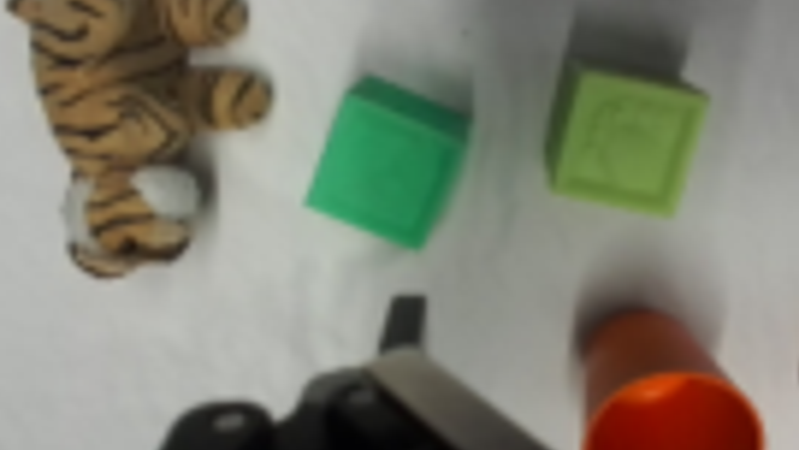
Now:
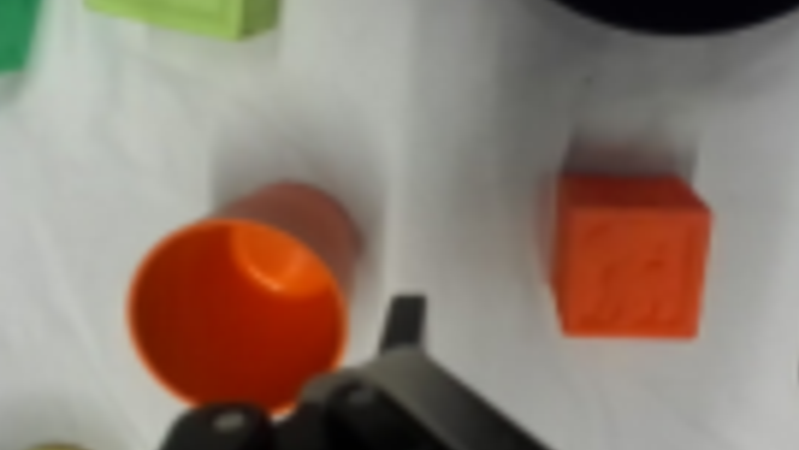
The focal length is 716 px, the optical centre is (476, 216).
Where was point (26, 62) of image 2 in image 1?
[443, 214]
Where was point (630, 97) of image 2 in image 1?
out of view
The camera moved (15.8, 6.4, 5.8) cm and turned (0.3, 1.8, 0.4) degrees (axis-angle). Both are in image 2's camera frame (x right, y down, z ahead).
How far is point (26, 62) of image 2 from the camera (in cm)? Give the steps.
In image 1: (443, 214)
Lens distortion: small
Without the rotation = (443, 214) rotated by (-0.3, -1.8, -0.4) degrees = (420, 218)
Shift in x = 420 − 26 = 394 px
Pixels from centre = 420 − 476 = -56 px
Depth = (focal length × move right − pixels from centre × move ahead) / shift = (716 × 15.8 − (-56) × 5.8) / 394 = (11312.8 − (-324.8)) / 394 = 11637.6 / 394 = 29.5 cm
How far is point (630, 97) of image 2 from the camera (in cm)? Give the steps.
In image 1: out of view, so can't triangulate
Depth ≈ 30.6 cm
